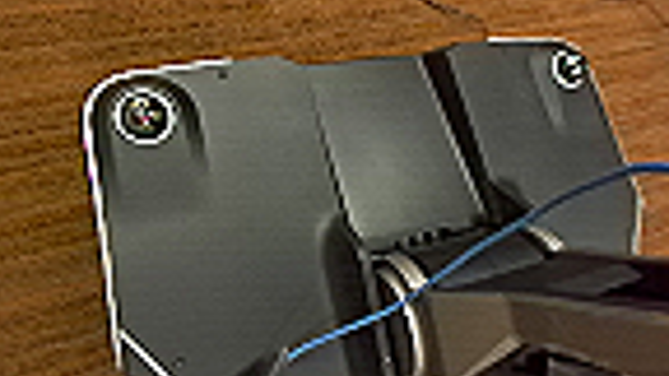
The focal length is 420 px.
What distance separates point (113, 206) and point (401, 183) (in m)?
0.303

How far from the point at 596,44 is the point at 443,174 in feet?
2.486

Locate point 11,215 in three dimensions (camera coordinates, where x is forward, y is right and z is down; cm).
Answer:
(61.1, -45.6, 4.0)

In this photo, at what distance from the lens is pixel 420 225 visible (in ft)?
1.598

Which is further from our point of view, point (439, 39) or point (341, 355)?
point (439, 39)

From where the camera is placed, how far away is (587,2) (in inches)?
39.21

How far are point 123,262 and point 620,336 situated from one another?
379mm

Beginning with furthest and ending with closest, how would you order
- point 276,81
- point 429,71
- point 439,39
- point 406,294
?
point 439,39 > point 429,71 > point 276,81 > point 406,294

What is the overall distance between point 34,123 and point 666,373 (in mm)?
769

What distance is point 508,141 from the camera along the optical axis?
1.726ft

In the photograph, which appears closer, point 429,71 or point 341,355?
point 341,355

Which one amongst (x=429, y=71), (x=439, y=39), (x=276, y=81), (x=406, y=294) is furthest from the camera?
(x=439, y=39)

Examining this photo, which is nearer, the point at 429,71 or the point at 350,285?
the point at 350,285

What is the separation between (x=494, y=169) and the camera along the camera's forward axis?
50.9cm

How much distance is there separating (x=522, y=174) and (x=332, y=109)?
25.0 cm

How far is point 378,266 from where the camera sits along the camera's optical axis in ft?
1.238

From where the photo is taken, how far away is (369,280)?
0.377 m

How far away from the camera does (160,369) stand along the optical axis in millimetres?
372

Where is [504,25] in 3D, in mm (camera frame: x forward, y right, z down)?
(909, 370, -355)

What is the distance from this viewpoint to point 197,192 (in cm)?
41.3

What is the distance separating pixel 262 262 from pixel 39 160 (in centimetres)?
44.0

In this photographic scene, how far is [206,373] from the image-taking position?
38.0cm

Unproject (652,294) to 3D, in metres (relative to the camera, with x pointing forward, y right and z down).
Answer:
(0.253, 0.197, 0.066)
